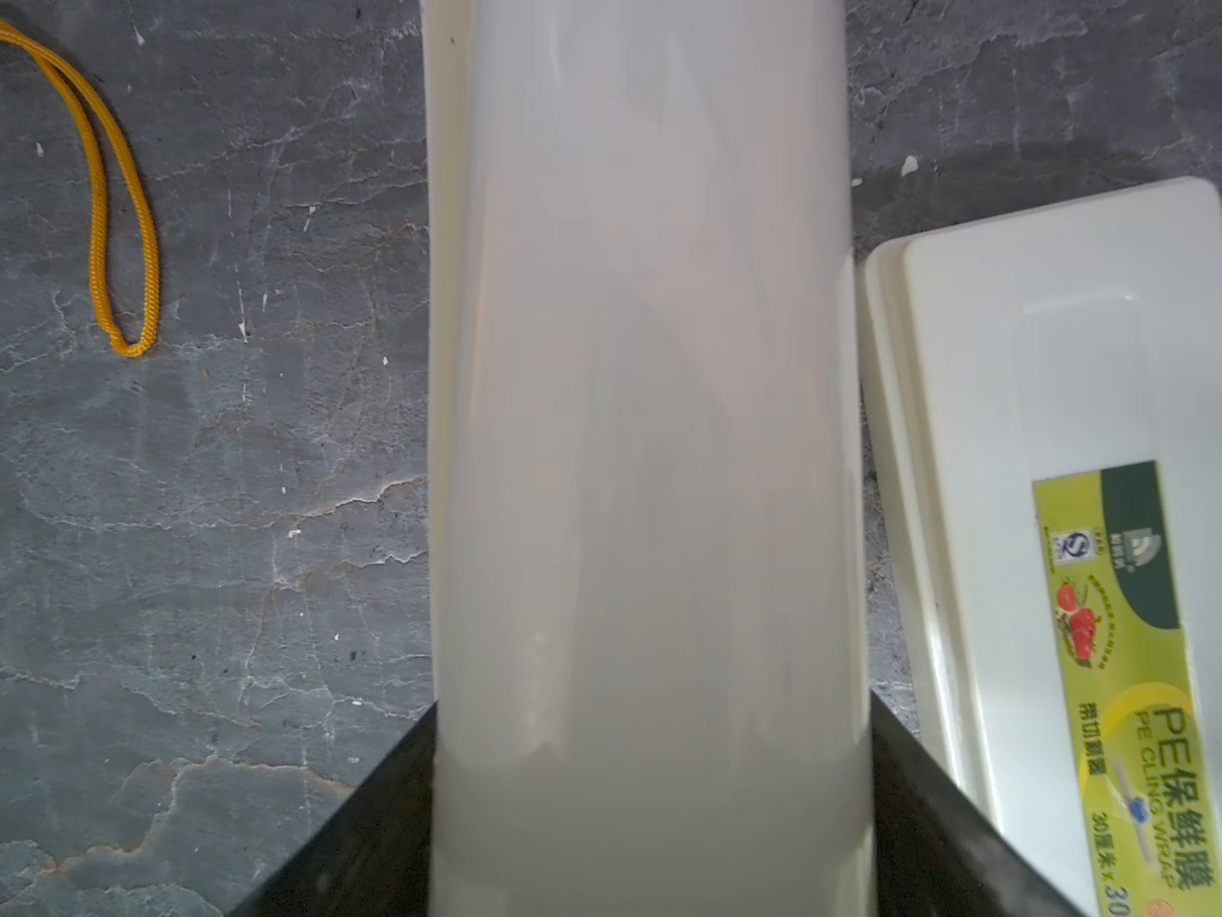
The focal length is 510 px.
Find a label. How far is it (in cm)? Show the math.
Position in the image: (1102, 520)
Opposite edges: (1068, 709), (1190, 688)
Size in pixels = √((1190 − 1068)² + (709 − 688)²) = 124 px
Real size ≈ 3.0 cm
Distance = focal length × real size ÷ size in pixels = 510 × 3.0 ÷ 124 = 12.3 cm
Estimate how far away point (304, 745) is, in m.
0.180
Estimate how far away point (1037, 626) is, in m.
0.127
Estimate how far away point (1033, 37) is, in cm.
15.7
